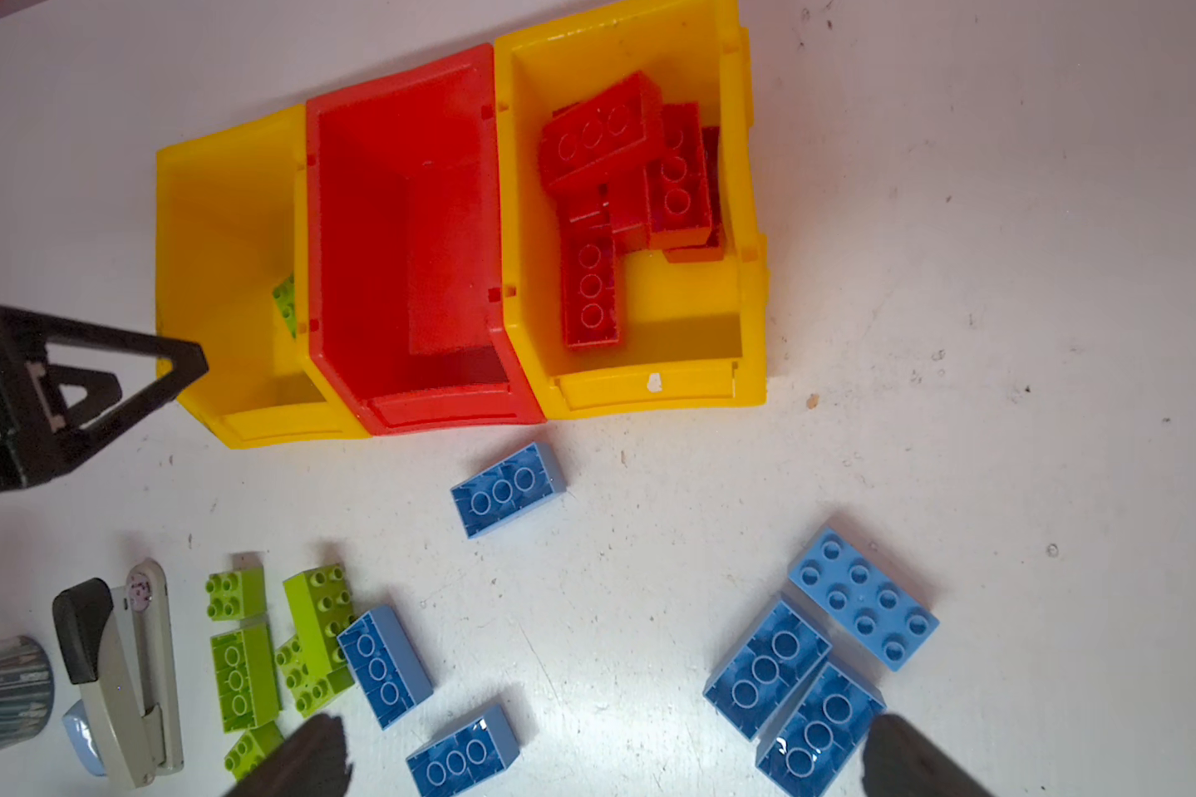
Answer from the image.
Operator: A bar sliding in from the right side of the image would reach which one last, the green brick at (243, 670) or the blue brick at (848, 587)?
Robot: The green brick.
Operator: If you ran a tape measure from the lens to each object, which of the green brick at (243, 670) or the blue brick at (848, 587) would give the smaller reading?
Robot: The blue brick.
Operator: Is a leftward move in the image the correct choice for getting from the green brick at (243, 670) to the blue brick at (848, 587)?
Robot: No.
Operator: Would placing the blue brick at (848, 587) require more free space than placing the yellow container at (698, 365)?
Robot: No.
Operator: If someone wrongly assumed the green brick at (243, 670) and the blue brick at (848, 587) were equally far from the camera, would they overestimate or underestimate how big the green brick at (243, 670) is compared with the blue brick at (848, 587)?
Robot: Underestimate.
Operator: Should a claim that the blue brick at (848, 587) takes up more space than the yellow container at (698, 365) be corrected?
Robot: Yes.
